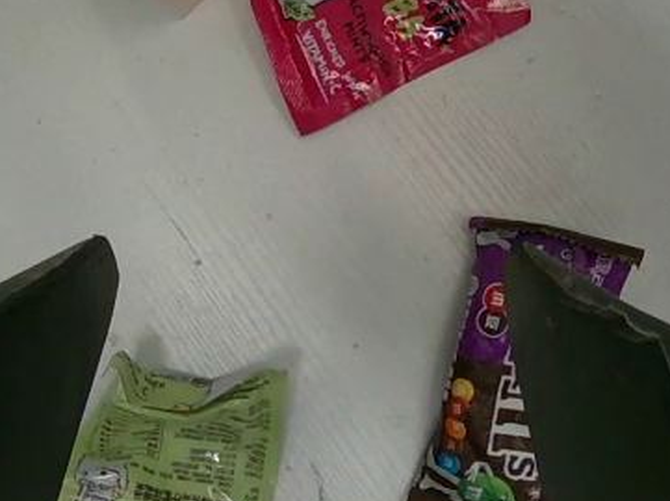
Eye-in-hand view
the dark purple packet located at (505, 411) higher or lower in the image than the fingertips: lower
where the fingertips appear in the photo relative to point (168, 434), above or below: above
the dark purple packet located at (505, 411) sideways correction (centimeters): right: 6.8
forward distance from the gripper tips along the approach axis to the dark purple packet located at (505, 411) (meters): 0.022
